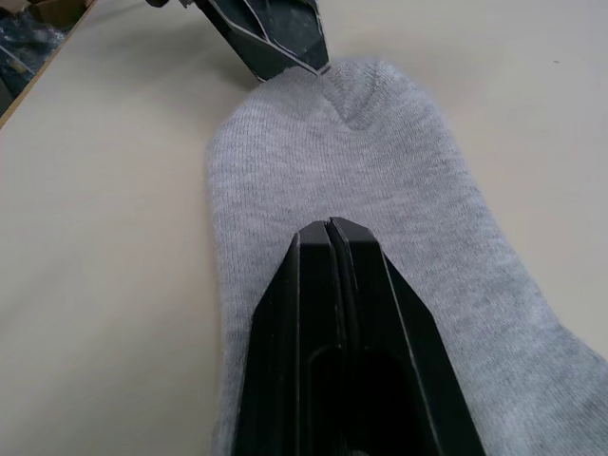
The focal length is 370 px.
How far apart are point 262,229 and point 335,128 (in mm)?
48

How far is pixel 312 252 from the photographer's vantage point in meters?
0.07

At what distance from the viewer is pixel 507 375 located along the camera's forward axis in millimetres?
75

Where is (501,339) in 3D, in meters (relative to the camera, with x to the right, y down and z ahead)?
(0.042, 0.025, 0.079)

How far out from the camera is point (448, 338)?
8.1 cm

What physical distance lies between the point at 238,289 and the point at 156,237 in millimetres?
30

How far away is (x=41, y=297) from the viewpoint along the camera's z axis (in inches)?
4.05

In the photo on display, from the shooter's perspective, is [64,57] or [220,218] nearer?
[220,218]

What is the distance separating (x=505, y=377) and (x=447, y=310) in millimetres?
17

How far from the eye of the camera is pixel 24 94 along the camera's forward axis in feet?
0.58

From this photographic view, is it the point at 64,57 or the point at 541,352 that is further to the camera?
the point at 64,57

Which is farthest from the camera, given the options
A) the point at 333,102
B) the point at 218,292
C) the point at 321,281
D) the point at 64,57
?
the point at 64,57

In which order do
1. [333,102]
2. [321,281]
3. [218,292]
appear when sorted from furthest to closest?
[333,102] → [218,292] → [321,281]

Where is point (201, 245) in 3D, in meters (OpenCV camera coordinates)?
(-0.028, 0.006, 0.101)

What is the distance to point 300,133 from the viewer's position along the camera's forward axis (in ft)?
0.42

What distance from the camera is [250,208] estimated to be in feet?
0.35

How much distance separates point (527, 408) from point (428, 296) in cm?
2.8

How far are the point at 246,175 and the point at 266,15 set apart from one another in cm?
5.2

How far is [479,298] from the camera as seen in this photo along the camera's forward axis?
0.09 metres

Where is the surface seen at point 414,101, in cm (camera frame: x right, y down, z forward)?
(3.7, -4.2, 12.7)

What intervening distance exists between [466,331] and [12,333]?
0.371 ft

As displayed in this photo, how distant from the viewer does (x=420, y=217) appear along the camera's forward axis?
10.5 centimetres

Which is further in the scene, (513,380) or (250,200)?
(250,200)
